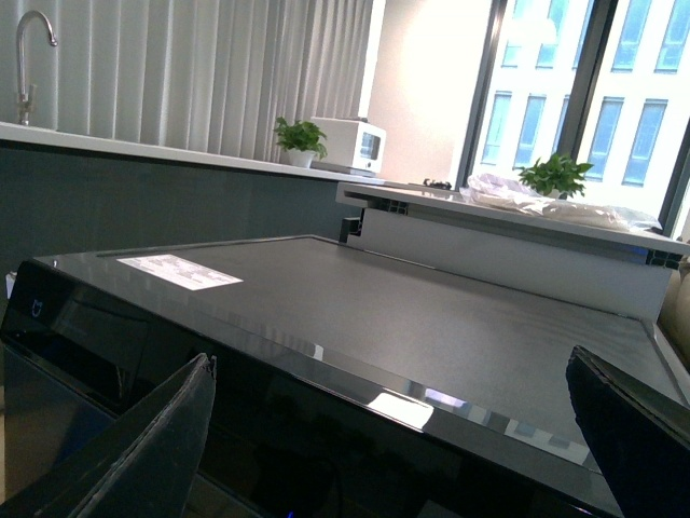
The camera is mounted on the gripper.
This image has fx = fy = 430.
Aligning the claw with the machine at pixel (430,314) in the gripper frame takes 8.9 centimeters right and 22.9 centimeters down.
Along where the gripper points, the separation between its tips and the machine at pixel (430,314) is 32.5 centimeters.
